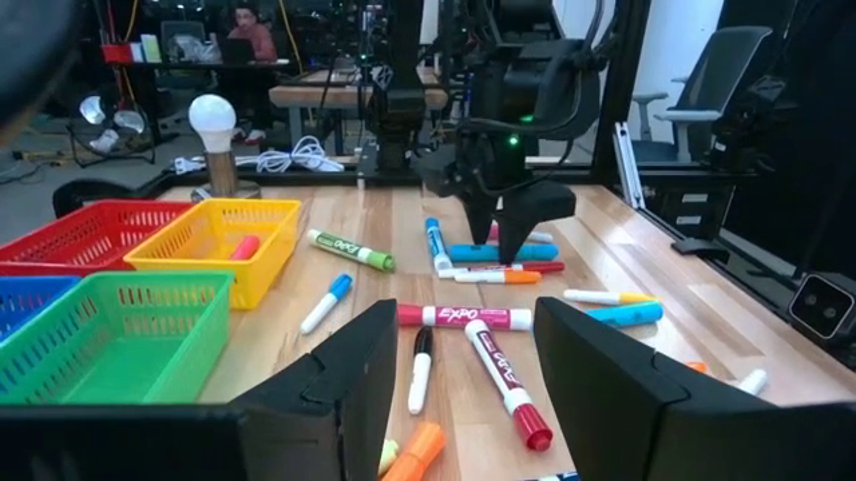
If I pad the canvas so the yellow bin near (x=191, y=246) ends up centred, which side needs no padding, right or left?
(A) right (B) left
(A) right
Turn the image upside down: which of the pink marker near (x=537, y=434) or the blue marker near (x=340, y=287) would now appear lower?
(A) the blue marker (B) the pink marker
(A) the blue marker
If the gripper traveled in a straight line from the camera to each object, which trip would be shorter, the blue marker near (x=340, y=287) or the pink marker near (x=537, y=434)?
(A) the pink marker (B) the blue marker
(A) the pink marker
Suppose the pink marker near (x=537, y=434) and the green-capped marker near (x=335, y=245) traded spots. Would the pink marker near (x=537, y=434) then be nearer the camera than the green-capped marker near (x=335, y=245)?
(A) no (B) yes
(A) no
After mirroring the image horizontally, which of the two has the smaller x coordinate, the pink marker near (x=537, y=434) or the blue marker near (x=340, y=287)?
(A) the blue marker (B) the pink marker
(B) the pink marker
